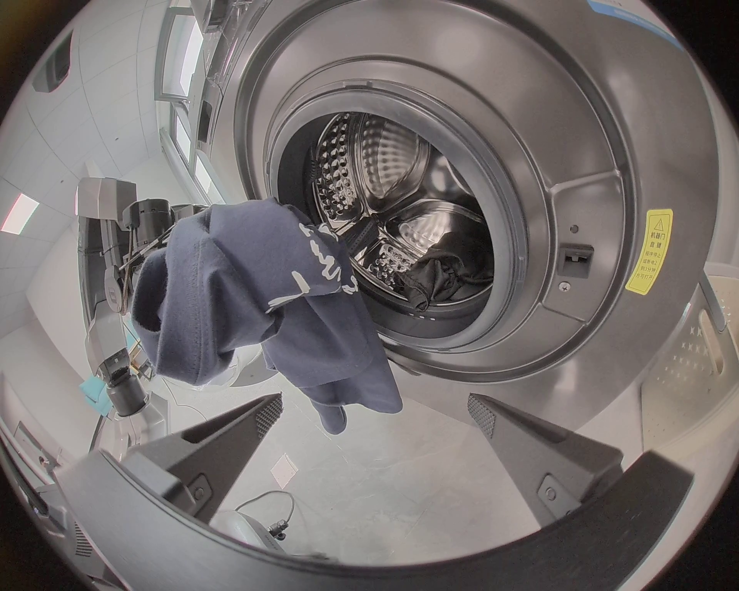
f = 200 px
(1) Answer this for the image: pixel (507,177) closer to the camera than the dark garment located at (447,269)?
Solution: yes
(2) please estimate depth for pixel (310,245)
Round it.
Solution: 13 cm
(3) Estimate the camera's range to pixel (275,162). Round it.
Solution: 19 cm
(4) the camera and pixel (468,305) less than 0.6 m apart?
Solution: yes
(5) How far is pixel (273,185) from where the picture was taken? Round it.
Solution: 22 cm
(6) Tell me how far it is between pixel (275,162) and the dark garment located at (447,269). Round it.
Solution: 31 cm
